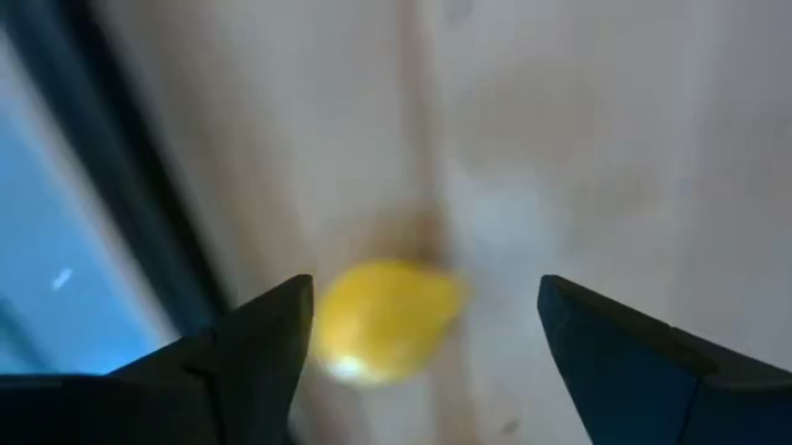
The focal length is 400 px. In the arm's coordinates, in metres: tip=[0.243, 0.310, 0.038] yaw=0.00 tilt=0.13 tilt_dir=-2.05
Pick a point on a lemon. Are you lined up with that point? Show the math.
Lemon: pixel (385, 317)
Spot straight below the gripper: (434, 222)
Gap right in the picture: about -0.017 m
Gap up in the picture: about -0.033 m
Picture right, in the arm's axes = (cos(yaw), sin(yaw)) = (cos(0.00), sin(0.00)) = (1.000, 0.000)
Picture up, in the arm's axes = (-sin(yaw), cos(yaw)) = (0.000, 1.000)
Move = gap right * picture right + gap up * picture up = -0.017 * (1.000, 0.000) + (-0.033) * (0.000, 1.000) = (-0.017, -0.033) m
New position = tip + move = (0.243, 0.310) + (-0.017, -0.033) = (0.226, 0.277) m
Distance to move = sqrt((-0.017)^2 + (-0.033)^2) = 0.037 m
Lined up (within 0.02 m)? 0.037 >= 0.02, so no
